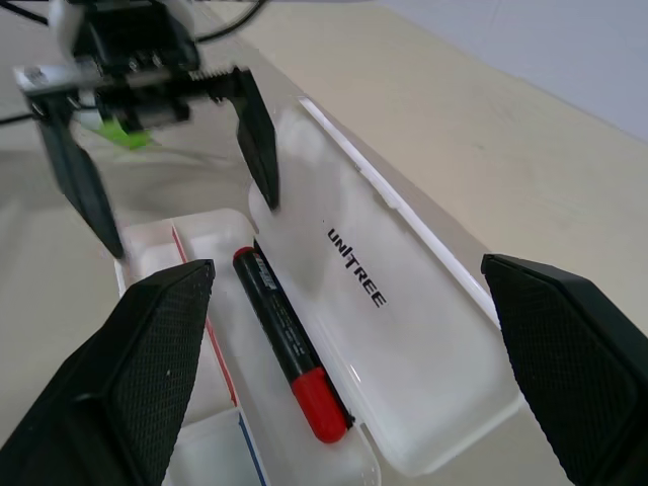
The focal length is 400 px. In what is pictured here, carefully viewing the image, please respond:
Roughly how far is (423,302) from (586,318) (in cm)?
9.9

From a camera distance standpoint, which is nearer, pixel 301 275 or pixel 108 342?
pixel 108 342

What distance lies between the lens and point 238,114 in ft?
0.704

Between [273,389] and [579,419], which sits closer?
[579,419]

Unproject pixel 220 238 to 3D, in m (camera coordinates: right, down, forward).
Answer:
(-0.069, -0.003, 0.281)

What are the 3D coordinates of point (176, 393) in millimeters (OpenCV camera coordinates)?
(-27, 29, 76)

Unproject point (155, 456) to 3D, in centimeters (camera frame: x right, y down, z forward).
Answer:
(-2.8, 3.6, 6.7)

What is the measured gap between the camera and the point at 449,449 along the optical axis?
151mm

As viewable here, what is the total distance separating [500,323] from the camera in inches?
3.70

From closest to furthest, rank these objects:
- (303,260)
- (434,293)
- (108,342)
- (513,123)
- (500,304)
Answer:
1. (108,342)
2. (500,304)
3. (434,293)
4. (303,260)
5. (513,123)

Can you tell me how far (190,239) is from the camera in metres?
0.276

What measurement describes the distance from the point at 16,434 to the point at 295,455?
15.6cm

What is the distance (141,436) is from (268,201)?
0.546 feet

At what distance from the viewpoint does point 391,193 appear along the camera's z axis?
170 mm

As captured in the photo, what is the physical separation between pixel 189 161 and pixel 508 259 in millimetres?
301

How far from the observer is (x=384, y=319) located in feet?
0.594

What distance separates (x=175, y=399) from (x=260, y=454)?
5.18 inches

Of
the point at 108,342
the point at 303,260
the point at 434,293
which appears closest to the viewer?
the point at 108,342

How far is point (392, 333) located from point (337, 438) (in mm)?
59

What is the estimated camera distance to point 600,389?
0.199 feet

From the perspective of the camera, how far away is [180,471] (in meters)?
0.176

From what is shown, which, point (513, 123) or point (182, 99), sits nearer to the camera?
point (182, 99)

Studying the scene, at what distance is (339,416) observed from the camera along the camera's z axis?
0.189 m
